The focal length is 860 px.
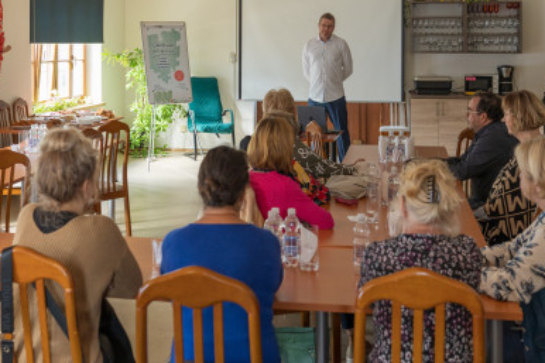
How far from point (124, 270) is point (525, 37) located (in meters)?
10.0

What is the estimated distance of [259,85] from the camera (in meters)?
12.1

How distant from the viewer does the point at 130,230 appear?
6.48 meters

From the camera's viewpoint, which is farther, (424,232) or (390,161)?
(390,161)

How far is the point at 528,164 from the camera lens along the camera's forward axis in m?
2.94

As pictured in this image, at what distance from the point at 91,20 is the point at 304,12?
9.67ft

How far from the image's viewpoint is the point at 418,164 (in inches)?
105

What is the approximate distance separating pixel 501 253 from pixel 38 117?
6642mm

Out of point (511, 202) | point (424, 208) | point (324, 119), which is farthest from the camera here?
point (324, 119)

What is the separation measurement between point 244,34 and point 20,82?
3.77 m

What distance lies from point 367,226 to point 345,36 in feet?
27.8

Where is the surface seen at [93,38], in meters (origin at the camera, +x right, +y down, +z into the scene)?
(-2.36, -1.88, 11.12)

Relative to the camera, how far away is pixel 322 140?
23.2 ft

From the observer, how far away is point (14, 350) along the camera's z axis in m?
2.48

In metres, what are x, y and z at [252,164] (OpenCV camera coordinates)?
(-0.10, -0.08, 3.97)

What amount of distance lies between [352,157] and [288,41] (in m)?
6.21

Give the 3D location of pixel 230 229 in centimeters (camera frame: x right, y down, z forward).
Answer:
(-12, 14, 250)

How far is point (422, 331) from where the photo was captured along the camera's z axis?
2254 millimetres

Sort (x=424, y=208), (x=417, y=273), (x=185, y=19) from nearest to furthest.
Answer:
(x=417, y=273)
(x=424, y=208)
(x=185, y=19)

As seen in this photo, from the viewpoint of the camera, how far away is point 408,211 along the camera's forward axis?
2.57 m

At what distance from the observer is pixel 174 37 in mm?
10836

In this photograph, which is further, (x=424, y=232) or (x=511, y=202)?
(x=511, y=202)
